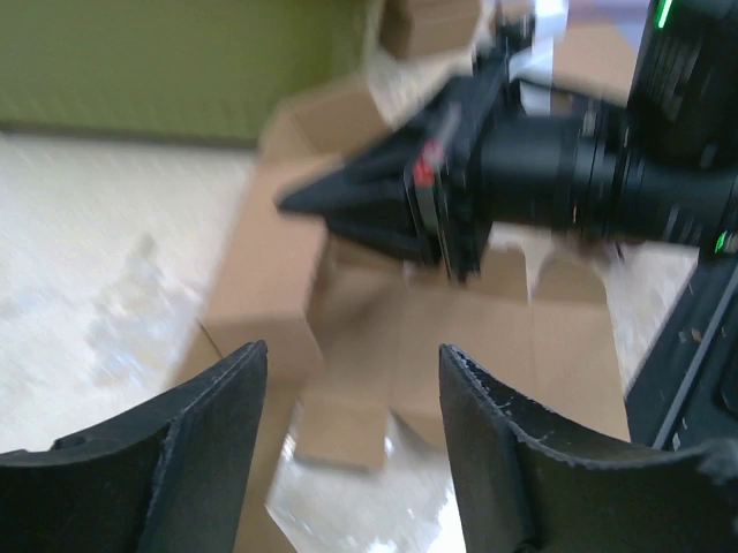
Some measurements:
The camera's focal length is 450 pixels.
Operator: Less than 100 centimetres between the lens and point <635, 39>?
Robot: yes
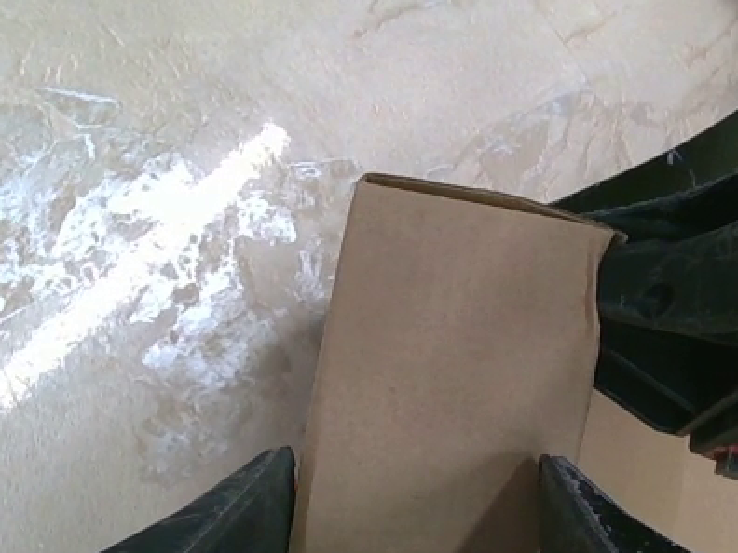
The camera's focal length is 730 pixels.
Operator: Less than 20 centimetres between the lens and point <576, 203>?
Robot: yes
